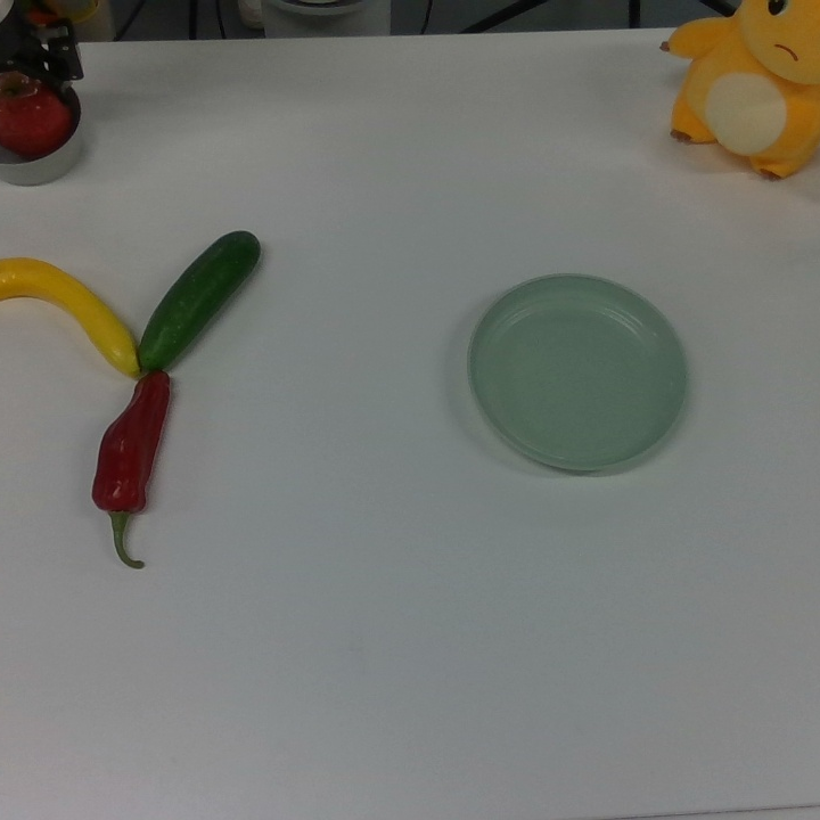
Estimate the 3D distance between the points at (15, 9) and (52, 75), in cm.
10.3
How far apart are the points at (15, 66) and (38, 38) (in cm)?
3.3
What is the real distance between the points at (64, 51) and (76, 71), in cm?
3.3
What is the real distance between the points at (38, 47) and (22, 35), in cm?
3.3
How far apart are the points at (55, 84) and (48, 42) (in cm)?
5.6
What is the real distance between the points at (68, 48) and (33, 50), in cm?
3.0
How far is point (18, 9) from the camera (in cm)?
84.5
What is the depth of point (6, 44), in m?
0.845
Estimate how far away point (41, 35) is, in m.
0.889
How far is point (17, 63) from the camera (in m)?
0.893
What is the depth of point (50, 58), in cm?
94.1
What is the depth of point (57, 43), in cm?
90.0
